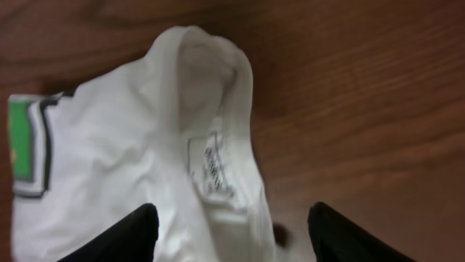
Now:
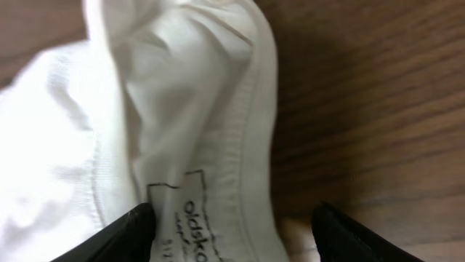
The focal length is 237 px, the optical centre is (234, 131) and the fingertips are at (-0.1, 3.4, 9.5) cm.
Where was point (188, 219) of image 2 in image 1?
[207, 157]
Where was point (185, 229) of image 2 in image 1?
[206, 165]
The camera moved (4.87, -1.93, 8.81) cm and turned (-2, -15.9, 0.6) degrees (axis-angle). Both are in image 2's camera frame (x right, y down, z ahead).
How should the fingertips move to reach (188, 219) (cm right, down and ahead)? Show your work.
Same point in image 1: (207, 157)
Lens distortion: small
Without the rotation = (207, 157) rotated by (2, 15.9, -0.6) degrees = (273, 149)
Shift in x = 273 − 188 = 85 px
Pixels from centre = 273 − 234 = 39 px
Depth = (focal length × move right − pixels from centre × move ahead) / shift = (237 × 4.87 − 39 × 8.81) / 85 = (1154.19 − 343.59) / 85 = 810.6 / 85 = 9.5 cm
Right of the camera = (x − centre x) × depth / focal length = (188 − 234) × 9.5 / 237 = -1.8 cm
Down from the camera = (y − centre y) × depth / focal length = (219 − 131) × 9.5 / 237 = 3.5 cm
From the fingertips = (right, down, depth) − fingertips = (-1.8, 3.5, 9.5) − (-0.1, 3.4, 9.5) = (-1.7, 0.1, 0.0) cm
Between the fingers? yes
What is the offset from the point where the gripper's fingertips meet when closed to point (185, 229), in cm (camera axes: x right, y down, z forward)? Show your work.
Same point in image 1: (206, 165)
Lens distortion: small
Without the rotation = (206, 165) rotated by (2, 15.9, -0.6) degrees = (273, 157)
Shift in x = 273 − 185 = 88 px
Pixels from centre = 273 − 234 = 39 px
Depth = (focal length × move right − pixels from centre × move ahead) / shift = (237 × 4.87 − 39 × 8.81) / 88 = (1154.19 − 343.59) / 88 = 810.6 / 88 = 9.2 cm
Right of the camera = (x − centre x) × depth / focal length = (185 − 234) × 9.2 / 237 = -1.9 cm
Down from the camera = (y − centre y) × depth / focal length = (229 − 131) × 9.2 / 237 = 3.8 cm
From the fingertips = (right, down, depth) − fingertips = (-1.9, 3.8, 9.2) − (-0.1, 3.4, 9.5) = (-1.8, 0.4, -0.3) cm
Between the fingers? yes
